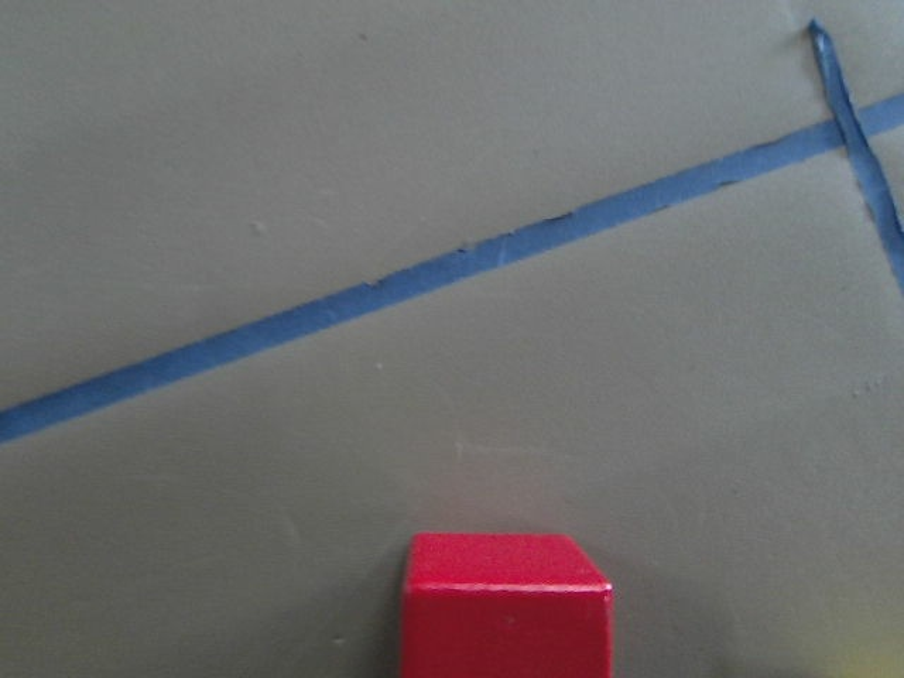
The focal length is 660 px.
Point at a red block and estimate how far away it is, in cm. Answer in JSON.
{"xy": [497, 606], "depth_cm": 15.4}
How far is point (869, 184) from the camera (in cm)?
21.8
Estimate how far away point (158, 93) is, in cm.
20.9
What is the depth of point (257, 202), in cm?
20.8
